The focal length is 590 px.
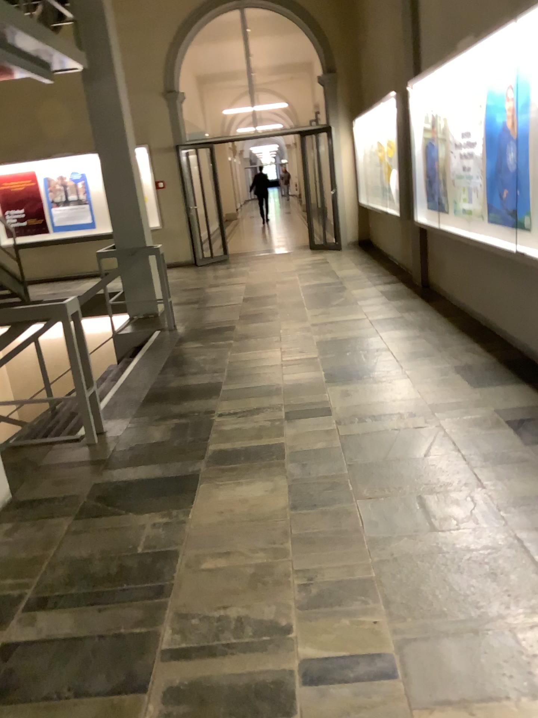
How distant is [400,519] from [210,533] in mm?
824

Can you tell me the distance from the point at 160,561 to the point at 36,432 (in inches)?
77.2

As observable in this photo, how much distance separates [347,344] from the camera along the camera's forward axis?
4973 millimetres

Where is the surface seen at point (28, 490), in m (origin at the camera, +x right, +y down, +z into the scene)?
(-1.29, 0.71, 3.17)

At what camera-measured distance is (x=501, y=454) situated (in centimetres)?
293

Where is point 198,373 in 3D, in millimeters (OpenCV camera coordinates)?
(-569, 129, 4754)

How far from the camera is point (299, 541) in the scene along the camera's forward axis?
2.46 metres

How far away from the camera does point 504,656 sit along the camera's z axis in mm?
1783

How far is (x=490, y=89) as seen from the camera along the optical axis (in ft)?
13.7

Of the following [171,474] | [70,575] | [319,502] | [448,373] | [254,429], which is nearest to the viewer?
[70,575]

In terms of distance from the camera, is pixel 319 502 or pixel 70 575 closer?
pixel 70 575

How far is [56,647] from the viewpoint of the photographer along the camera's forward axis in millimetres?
2039

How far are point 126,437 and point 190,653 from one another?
6.42 feet

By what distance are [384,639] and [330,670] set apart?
8.3 inches

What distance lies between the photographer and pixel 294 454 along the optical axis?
3.22 meters

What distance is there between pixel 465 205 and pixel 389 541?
11.2 feet

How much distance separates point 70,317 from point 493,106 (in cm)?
322

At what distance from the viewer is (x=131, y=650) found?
1.98 m

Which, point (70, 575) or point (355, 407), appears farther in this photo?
point (355, 407)

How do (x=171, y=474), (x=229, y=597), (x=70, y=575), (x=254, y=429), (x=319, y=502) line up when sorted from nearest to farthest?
(x=229, y=597) → (x=70, y=575) → (x=319, y=502) → (x=171, y=474) → (x=254, y=429)

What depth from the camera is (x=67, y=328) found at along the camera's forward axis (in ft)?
11.4

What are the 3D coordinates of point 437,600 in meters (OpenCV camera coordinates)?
(0.57, 0.83, 2.04)
